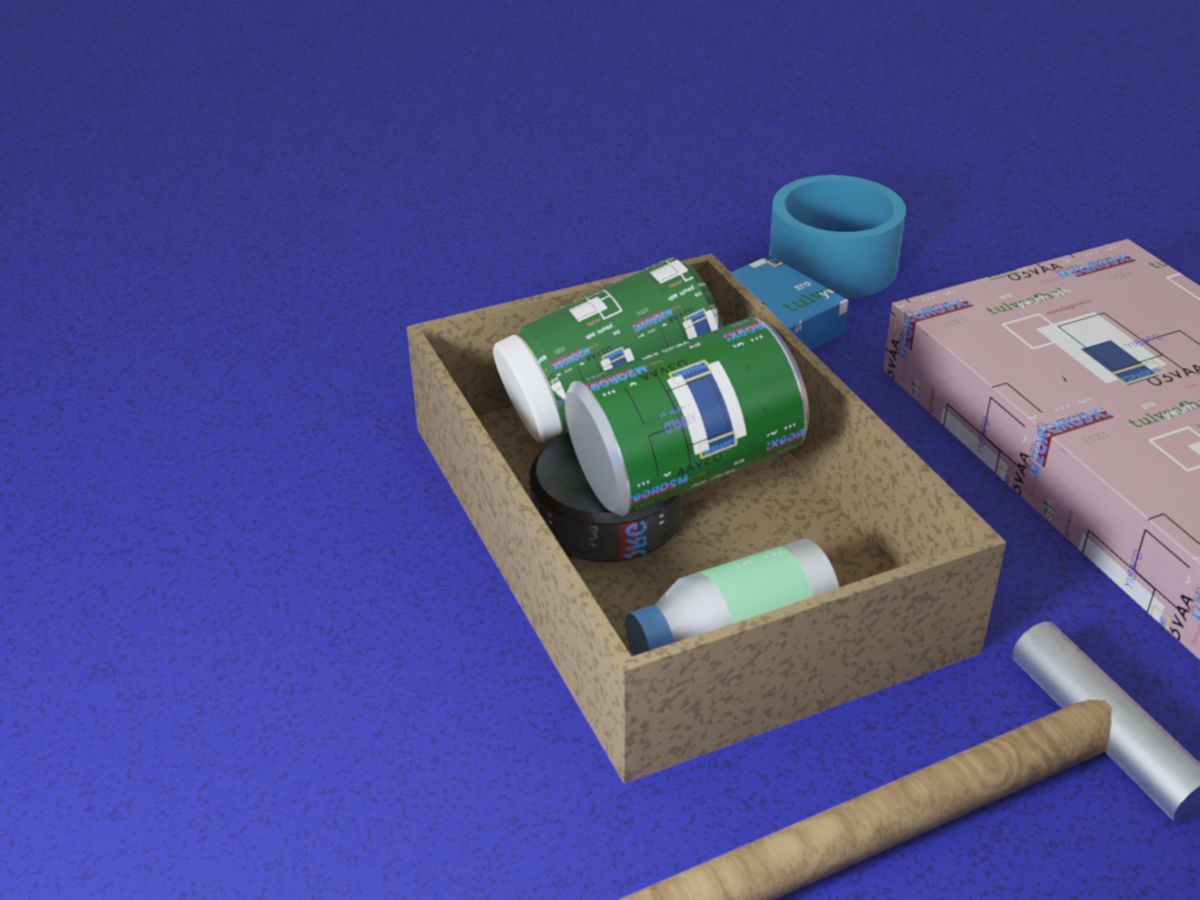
Q: How far does the can at (687, 415) lie from the point of view of this shot? Reply in plain English.
A: In camera coordinates, the can at (687, 415) has a depth of 71.3cm.
Q: Of the jar at (600, 338) and pixel (716, 857), which is a longer way from the camera? Reply in plain English.
A: Of the jar at (600, 338) and pixel (716, 857), the one sitting further away is the jar at (600, 338).
Q: does pixel (554, 296) sit closer to the lens than pixel (366, 58) does
A: yes
